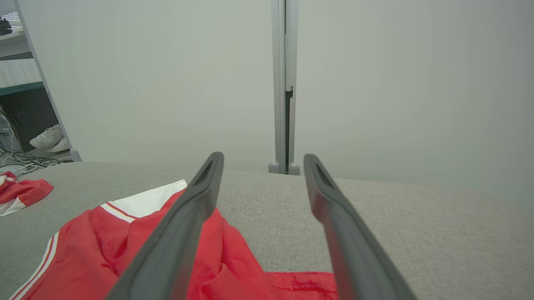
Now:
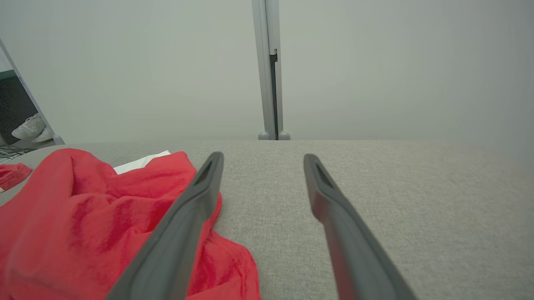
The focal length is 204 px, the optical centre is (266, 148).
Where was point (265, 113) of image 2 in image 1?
[277, 143]
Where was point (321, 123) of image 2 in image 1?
[331, 157]
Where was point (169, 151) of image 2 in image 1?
[185, 181]
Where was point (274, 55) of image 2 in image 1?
[290, 91]
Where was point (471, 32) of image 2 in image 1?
[481, 81]
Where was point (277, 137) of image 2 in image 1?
[287, 169]
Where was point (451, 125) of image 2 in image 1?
[462, 168]
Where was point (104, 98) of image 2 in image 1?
[125, 119]
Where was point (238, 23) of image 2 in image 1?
[258, 61]
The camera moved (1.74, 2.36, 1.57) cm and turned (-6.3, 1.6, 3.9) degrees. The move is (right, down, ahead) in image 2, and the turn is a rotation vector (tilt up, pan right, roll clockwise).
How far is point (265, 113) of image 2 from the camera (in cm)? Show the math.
In image 1: (277, 143)
Lens distortion: small
With the camera's turn undone = (277, 143) rotated by (6.3, -1.6, -3.9) degrees = (270, 120)
Parallax in y = 120 - 113 = 7 px, too small to triangulate
Depth ≈ 66.3 cm
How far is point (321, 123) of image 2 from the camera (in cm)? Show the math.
In image 1: (331, 157)
Lens distortion: small
With the camera's turn undone = (331, 157) rotated by (6.3, -1.6, -3.9) degrees = (325, 130)
Parallax in y = 130 - 123 = 7 px, too small to triangulate
Depth ≈ 64.7 cm
